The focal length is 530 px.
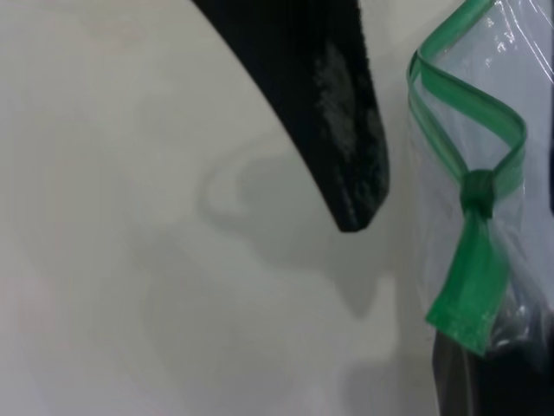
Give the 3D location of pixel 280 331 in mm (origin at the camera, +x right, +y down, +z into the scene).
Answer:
(-1, 64, 288)

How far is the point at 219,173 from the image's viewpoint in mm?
327

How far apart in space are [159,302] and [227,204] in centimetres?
6.9

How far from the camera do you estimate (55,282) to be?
0.328 m

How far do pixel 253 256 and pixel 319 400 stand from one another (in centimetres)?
8.6

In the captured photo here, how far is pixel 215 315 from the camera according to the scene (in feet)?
0.979

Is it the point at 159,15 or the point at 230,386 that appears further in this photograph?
the point at 159,15

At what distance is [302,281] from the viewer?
0.965 ft

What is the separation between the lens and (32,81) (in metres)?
0.383

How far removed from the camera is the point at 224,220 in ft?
1.038

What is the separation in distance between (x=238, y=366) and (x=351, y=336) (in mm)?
62

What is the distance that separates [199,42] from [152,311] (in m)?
0.182

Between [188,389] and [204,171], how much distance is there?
0.129 metres

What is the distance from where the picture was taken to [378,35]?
33.2 cm

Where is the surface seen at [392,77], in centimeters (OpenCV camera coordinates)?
(6.6, -8.3, 32.1)

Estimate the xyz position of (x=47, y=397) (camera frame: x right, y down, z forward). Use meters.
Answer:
(-0.133, 0.103, 0.302)

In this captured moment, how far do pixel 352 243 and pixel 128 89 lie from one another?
18.8 cm

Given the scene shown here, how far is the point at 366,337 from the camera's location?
0.277 metres

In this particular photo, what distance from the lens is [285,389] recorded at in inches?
10.87
